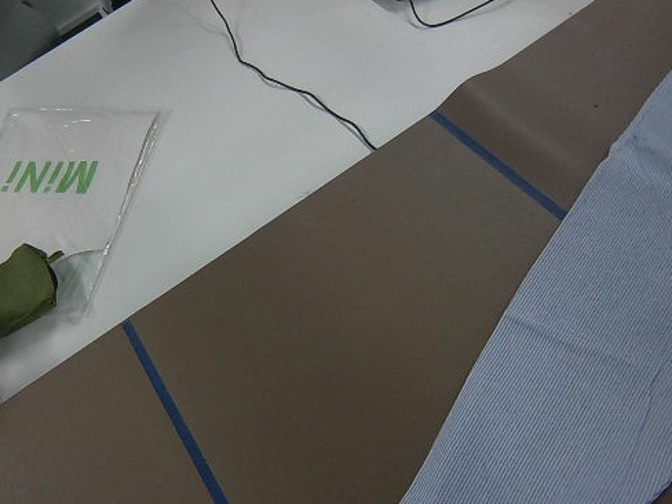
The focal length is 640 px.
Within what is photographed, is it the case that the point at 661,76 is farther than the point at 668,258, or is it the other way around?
the point at 661,76

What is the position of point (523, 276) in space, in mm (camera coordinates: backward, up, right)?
(-586, -22, 169)

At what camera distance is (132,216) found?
34.14 inches

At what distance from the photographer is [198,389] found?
1.927 ft

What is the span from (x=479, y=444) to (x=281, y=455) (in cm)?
16.4

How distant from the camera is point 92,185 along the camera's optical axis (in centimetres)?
91.4

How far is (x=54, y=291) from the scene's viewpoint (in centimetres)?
77.7

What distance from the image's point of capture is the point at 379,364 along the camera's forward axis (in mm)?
566

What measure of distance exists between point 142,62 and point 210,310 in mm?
586

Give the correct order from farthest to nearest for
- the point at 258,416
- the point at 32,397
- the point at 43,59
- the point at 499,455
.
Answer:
the point at 43,59, the point at 32,397, the point at 258,416, the point at 499,455

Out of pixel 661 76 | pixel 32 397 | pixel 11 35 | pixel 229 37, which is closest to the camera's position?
pixel 32 397

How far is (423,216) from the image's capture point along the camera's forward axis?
2.113 ft

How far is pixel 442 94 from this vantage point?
0.88 meters

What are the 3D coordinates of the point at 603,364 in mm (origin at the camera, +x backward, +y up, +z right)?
(-527, -91, 217)

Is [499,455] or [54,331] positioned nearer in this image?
[499,455]

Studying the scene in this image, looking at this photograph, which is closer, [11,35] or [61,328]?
[61,328]

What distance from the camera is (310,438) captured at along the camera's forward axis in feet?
1.77

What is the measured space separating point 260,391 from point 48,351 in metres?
0.35

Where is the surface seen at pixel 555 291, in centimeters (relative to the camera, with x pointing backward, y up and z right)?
(-57.0, -3.5, 19.2)

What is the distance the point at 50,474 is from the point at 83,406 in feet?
0.22

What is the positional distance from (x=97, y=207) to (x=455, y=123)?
1.655 ft

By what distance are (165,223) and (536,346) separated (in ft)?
1.68

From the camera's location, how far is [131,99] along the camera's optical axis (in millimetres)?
1002
